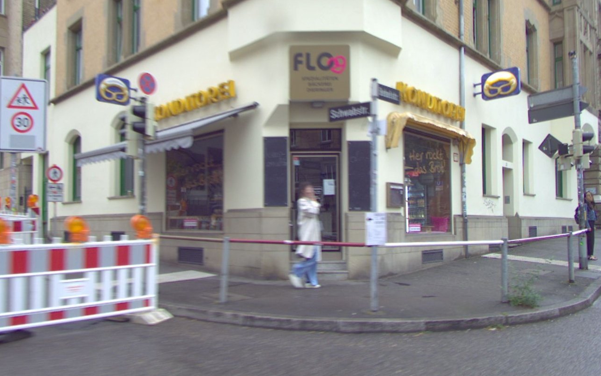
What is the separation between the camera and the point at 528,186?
1660 cm

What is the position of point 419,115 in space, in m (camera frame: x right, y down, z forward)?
(2.37, -1.41, 9.73)

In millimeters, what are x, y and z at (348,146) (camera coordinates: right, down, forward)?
(891, -752, 9027)

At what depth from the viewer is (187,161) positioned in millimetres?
11785

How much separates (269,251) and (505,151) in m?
10.2

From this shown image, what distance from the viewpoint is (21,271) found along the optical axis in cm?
486

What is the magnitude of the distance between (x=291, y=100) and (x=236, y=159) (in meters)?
1.62

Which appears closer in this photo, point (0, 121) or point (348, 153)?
point (348, 153)

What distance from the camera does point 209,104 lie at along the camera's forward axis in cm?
1011

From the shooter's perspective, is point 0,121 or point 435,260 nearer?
point 435,260

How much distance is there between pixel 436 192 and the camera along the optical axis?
11839 mm

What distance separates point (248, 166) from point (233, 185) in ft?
1.87

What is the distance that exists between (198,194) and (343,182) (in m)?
4.39

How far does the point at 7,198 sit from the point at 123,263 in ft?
53.2

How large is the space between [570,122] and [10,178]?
73.5ft

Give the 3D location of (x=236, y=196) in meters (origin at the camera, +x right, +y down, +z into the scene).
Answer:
(-1.32, 0.17, 9.42)

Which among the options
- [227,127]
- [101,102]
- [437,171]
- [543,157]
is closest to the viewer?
[227,127]

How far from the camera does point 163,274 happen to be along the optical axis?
354 inches

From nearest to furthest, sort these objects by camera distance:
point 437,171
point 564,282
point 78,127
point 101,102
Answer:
point 564,282 → point 437,171 → point 101,102 → point 78,127

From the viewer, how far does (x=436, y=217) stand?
38.2ft

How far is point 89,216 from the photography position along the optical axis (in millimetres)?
13842

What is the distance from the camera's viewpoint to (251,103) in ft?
29.3

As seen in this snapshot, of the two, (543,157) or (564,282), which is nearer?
(564,282)
